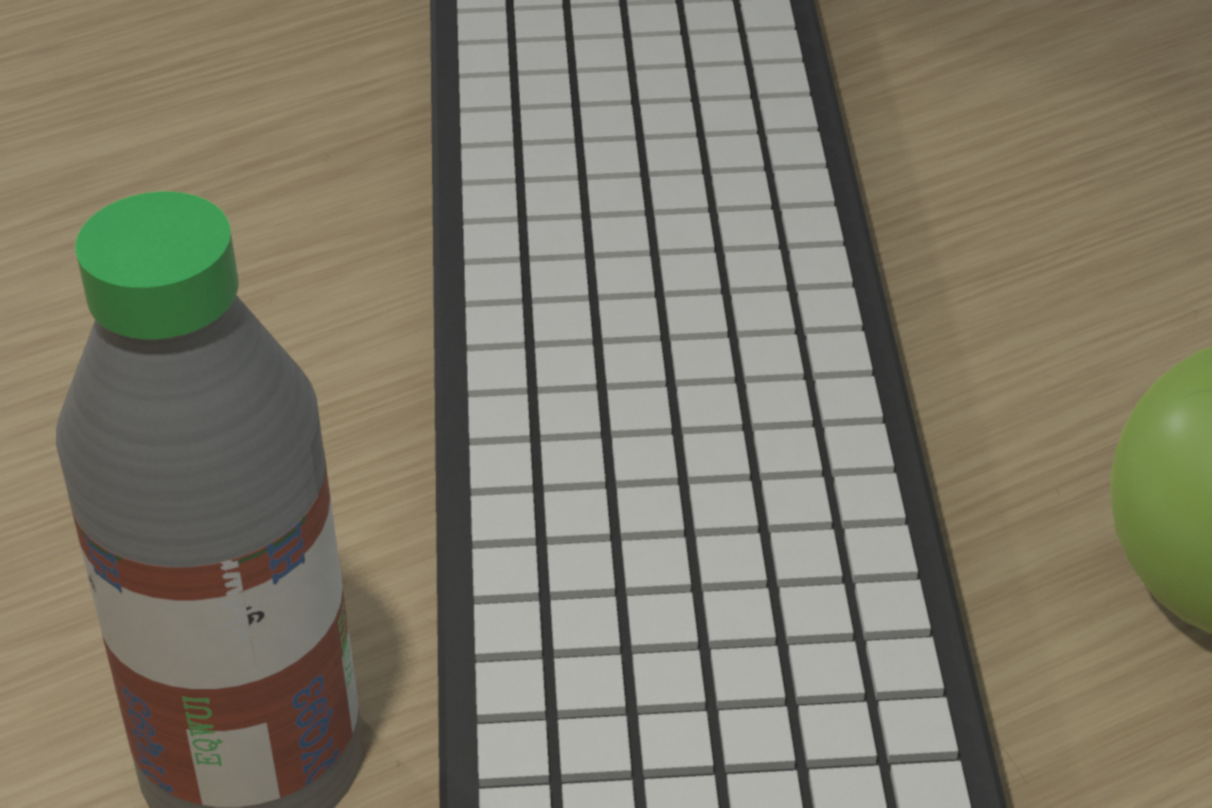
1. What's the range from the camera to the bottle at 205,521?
Approx. 0.456 m
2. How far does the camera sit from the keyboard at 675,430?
Approx. 0.611 m
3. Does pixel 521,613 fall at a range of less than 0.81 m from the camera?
Yes
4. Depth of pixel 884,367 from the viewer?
Approx. 0.628 m
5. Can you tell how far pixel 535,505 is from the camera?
Approx. 0.590 m
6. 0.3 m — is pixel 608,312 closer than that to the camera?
No
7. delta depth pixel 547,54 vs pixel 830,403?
Approx. 0.125 m
